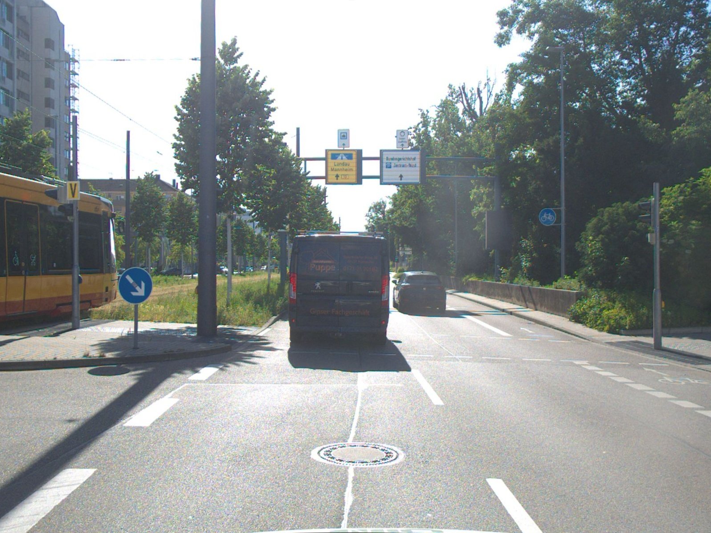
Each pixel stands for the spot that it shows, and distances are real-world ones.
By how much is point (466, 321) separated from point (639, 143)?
10.3 meters

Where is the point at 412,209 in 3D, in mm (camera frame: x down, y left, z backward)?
(-5210, -5535, -69368)

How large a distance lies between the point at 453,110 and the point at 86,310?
47.3 metres

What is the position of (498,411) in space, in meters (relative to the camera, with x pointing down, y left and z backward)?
(1.52, -1.57, -7.90)

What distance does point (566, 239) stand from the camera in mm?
28113

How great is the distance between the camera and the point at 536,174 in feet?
96.7

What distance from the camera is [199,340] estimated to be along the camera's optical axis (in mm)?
14725

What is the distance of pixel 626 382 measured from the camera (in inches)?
414

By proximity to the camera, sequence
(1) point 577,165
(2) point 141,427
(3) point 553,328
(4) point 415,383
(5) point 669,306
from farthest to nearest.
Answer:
1. (1) point 577,165
2. (3) point 553,328
3. (5) point 669,306
4. (4) point 415,383
5. (2) point 141,427

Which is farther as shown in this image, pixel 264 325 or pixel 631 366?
pixel 264 325

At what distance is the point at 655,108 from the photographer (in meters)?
31.9

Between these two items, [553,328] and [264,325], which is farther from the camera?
[553,328]

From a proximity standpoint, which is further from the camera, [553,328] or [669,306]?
[553,328]

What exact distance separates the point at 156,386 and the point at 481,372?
16.4 ft

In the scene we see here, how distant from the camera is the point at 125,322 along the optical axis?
18.1 m

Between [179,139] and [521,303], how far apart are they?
50.0 ft

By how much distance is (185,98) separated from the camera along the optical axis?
70.1 ft

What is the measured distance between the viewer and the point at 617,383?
33.8ft

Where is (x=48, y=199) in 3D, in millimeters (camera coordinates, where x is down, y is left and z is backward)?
(-1540, 7364, -17121)

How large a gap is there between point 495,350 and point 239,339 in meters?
5.31

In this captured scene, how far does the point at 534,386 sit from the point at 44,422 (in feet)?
20.7

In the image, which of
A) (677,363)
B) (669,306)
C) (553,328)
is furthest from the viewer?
(553,328)

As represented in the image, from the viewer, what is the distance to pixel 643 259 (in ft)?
67.5
